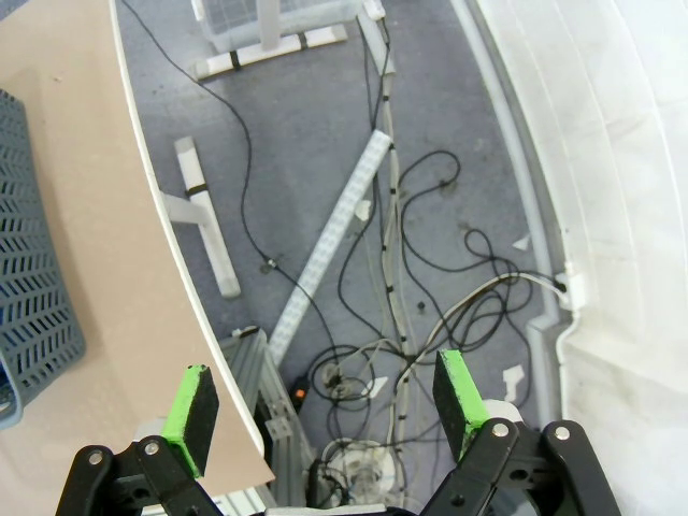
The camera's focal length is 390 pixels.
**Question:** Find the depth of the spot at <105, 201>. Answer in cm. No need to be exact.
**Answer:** 30 centimeters

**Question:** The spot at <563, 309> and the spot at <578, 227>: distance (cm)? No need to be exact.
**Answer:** 33 centimeters

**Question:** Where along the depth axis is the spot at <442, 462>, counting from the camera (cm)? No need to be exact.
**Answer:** 133 centimeters

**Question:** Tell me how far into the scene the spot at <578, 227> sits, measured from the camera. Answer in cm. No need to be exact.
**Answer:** 112 centimeters

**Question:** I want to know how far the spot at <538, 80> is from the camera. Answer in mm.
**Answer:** 1042 millimeters

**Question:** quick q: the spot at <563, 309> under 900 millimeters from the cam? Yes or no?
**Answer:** no

